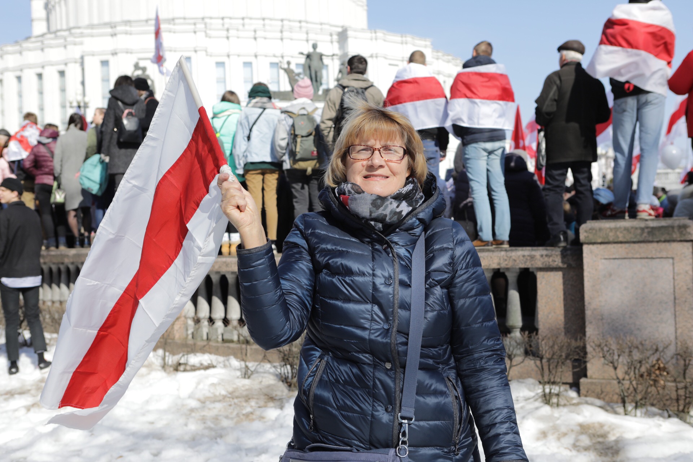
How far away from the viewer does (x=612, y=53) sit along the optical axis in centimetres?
588

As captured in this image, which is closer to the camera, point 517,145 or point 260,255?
point 260,255

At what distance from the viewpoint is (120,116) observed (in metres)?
8.59

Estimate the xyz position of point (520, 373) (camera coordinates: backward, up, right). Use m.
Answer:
(-5.80, -1.20, 1.47)

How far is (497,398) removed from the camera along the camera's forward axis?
7.50 feet

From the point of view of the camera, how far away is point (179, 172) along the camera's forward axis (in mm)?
2883

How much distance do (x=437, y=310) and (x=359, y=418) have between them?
1.43ft

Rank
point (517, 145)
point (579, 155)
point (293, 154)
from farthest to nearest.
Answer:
point (517, 145)
point (293, 154)
point (579, 155)

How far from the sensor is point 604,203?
909 centimetres

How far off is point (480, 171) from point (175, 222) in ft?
14.6

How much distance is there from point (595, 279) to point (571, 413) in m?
1.05

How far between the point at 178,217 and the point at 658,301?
392 cm

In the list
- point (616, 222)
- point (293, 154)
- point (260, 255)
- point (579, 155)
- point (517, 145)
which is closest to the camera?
point (260, 255)

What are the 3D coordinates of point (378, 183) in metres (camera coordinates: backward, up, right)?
(-2.46, 0.17, 0.12)

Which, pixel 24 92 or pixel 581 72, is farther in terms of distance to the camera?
pixel 24 92

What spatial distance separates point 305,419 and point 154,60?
15282mm

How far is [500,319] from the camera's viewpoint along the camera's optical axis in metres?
6.35

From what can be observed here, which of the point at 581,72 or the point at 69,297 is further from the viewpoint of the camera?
the point at 581,72

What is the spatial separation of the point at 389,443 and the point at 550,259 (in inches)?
156

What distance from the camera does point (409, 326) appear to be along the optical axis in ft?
7.31

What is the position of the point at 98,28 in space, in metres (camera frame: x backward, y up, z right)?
(-73.62, 21.70, -26.57)

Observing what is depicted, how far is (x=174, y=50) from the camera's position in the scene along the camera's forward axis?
236ft

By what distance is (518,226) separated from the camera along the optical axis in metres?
7.30
